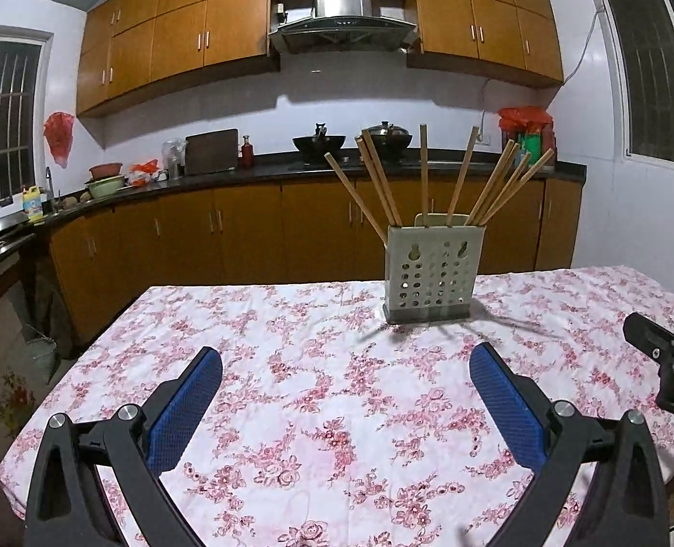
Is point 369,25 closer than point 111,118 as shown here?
Yes

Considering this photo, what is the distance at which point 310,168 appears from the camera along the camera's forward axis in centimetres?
154.7

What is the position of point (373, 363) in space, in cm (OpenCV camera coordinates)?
(4.3, 10.8, 34.5)

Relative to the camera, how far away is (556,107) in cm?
151.3

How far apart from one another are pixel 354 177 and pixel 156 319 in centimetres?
124.0

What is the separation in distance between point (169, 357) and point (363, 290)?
336 mm

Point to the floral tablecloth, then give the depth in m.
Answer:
[298, 382], 0.319 m

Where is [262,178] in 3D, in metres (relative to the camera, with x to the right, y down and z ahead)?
(-0.389, -0.490, 1.456)

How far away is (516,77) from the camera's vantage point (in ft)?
5.01

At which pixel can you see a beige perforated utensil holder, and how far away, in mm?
(433, 274), 391 mm

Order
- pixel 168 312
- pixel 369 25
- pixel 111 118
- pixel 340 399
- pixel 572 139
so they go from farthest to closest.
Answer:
pixel 111 118 → pixel 572 139 → pixel 369 25 → pixel 168 312 → pixel 340 399

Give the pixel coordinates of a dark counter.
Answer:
(202, 177)

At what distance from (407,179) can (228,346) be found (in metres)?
1.33

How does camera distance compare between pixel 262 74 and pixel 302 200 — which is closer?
pixel 302 200

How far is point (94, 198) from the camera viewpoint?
1.65 meters

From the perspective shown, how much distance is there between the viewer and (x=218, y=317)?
1.470ft

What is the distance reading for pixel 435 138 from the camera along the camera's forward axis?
1.89m

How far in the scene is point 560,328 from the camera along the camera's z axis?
360 mm

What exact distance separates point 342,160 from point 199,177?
0.93 meters

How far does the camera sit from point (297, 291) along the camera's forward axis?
0.53 m
